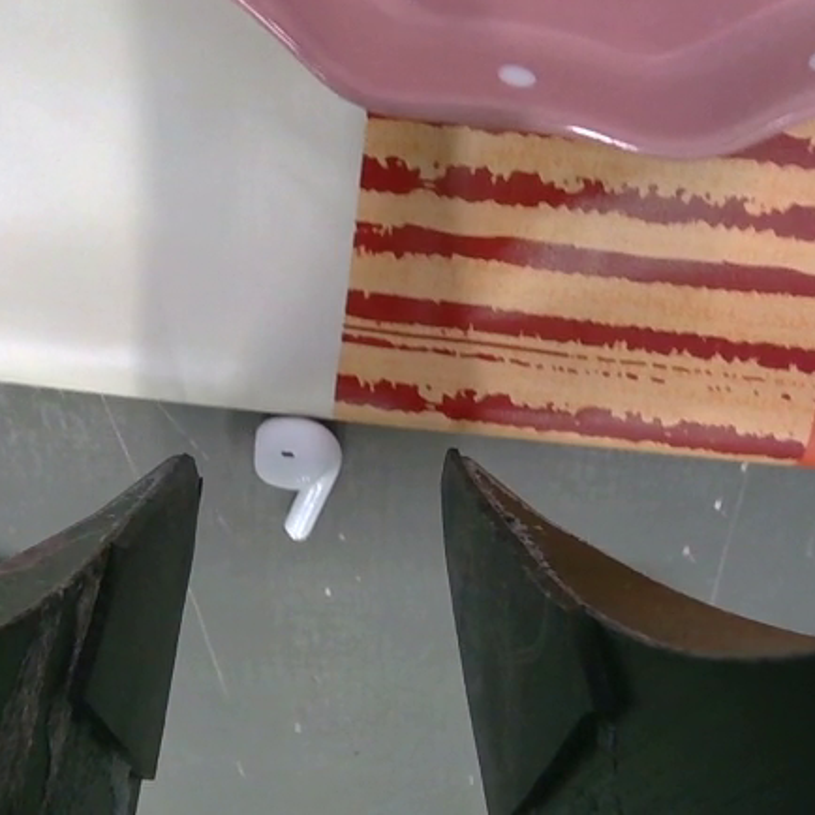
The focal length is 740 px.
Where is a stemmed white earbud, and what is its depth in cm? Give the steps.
Location: (297, 453)
Edges: (260, 478), (337, 478)
Span in the image = 337 − 260 = 77 px
True span ≈ 1.7 cm
Depth = focal length × true span / span in the image = 740 × 1.7 / 77 = 16.3 cm
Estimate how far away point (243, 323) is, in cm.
14.6
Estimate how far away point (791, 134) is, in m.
0.13
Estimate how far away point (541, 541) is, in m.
0.10
